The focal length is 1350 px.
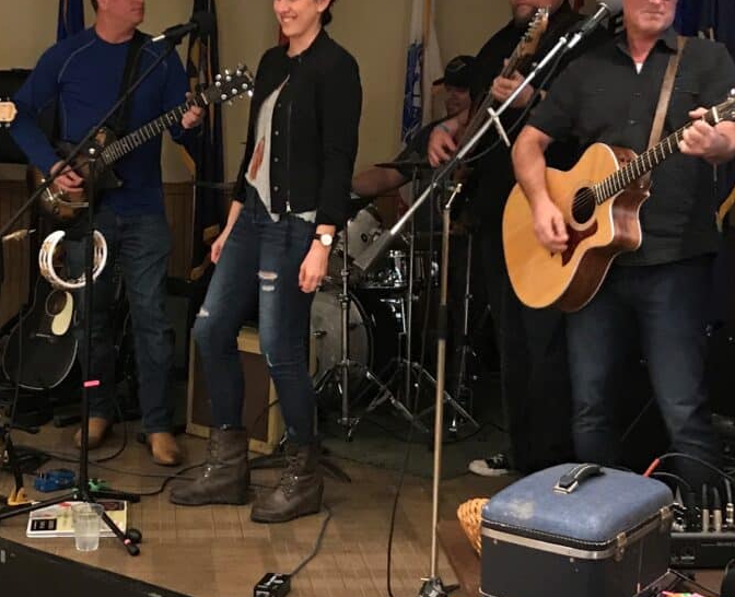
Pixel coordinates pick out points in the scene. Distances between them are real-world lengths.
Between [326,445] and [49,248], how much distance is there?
136 centimetres

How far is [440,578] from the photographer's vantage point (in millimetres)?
3540

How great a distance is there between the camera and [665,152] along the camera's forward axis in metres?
3.13

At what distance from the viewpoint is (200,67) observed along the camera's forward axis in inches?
254

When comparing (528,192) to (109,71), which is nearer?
(528,192)

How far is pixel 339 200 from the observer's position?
366cm

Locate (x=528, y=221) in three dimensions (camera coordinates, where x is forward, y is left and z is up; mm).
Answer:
(3686, -438, 210)

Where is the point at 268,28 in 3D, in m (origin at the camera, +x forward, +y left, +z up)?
(6.78, 0.50, 1.36)

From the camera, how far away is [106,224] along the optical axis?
14.6 feet

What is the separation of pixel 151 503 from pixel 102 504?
18 cm

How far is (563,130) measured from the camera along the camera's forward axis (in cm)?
353

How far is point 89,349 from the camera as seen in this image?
3662 millimetres

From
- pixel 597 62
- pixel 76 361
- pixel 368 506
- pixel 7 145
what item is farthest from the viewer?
pixel 7 145

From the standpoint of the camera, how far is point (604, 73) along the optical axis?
337cm

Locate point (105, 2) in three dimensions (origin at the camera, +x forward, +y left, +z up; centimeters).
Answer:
(432, 85, 96)

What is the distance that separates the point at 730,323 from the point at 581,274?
1.24 m

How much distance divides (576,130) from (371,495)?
146cm

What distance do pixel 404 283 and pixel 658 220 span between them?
2387 millimetres

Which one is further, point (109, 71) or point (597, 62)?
point (109, 71)

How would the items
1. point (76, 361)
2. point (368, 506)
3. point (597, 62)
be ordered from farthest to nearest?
point (76, 361)
point (368, 506)
point (597, 62)

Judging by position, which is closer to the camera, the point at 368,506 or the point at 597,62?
the point at 597,62

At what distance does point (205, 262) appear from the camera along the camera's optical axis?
19.9ft

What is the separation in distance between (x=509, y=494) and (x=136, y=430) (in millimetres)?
3109
